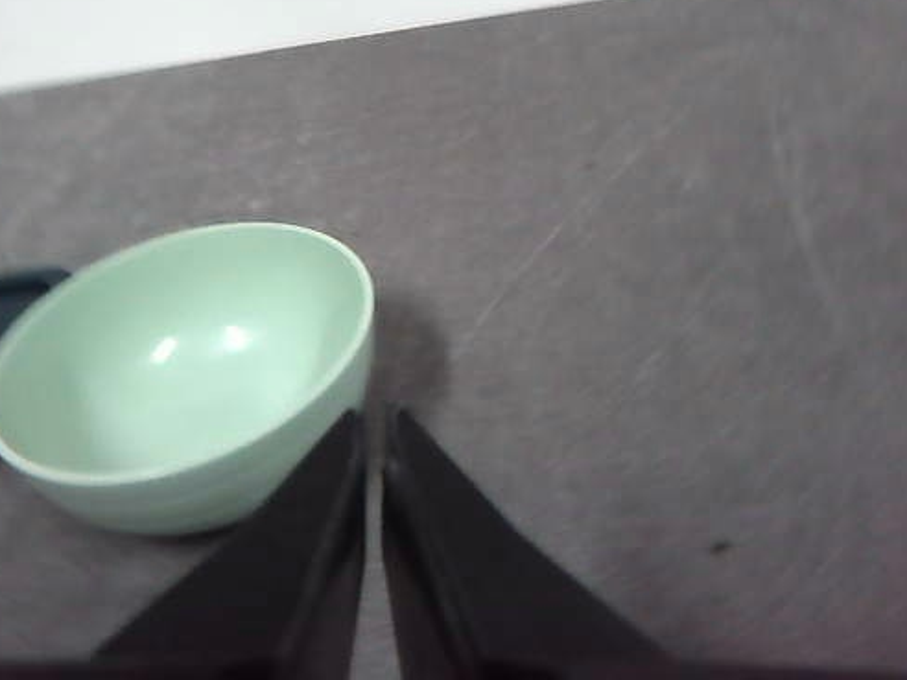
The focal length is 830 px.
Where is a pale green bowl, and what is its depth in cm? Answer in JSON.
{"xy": [164, 386], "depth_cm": 35.1}
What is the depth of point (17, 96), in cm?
73.0
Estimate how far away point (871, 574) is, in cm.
22.7
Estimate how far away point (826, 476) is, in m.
0.256
